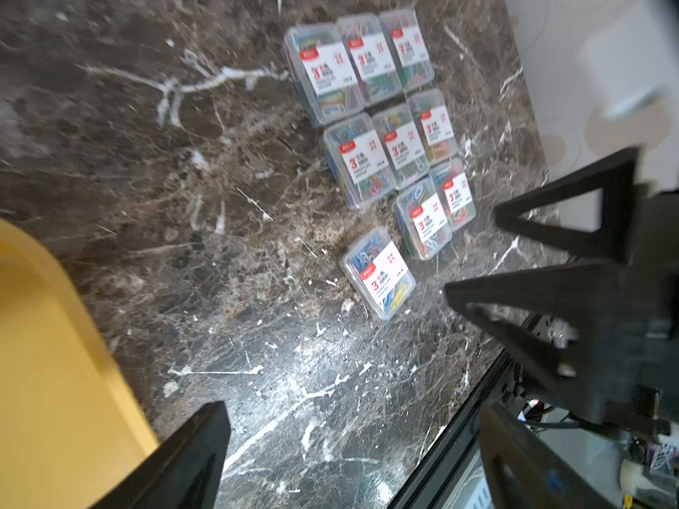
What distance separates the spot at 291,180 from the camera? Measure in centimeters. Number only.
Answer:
24.7
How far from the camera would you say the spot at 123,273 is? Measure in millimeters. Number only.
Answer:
187
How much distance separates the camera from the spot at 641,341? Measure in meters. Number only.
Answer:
0.088
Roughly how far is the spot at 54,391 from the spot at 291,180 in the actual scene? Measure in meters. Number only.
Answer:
0.193
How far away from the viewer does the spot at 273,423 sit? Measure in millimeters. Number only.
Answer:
230
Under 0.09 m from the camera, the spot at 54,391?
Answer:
no
